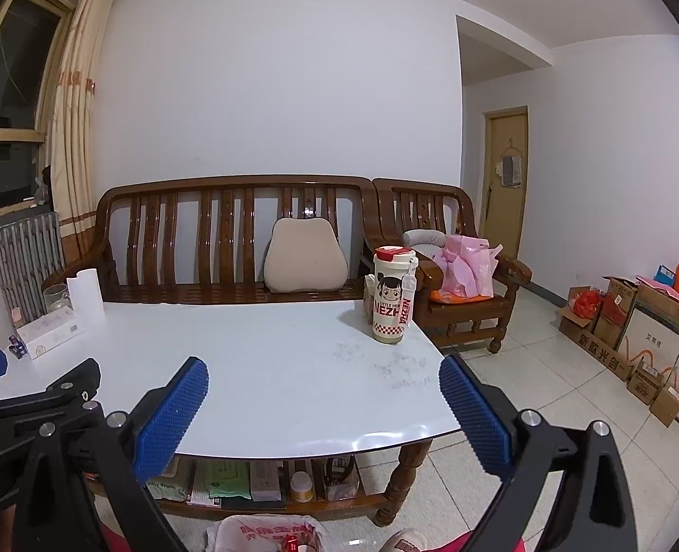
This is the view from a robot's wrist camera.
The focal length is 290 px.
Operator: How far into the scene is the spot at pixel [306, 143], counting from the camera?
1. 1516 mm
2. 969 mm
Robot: 1
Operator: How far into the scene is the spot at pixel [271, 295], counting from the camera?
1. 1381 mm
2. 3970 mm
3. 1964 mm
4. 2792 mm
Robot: 1
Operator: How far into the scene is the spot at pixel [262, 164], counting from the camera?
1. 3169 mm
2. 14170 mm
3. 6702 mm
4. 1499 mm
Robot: 4
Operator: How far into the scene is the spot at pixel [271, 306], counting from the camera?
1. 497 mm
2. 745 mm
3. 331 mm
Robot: 2
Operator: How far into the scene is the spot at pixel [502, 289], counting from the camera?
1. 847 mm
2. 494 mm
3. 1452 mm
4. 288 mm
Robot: 3
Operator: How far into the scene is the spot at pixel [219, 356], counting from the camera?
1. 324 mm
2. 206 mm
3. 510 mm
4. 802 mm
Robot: 3
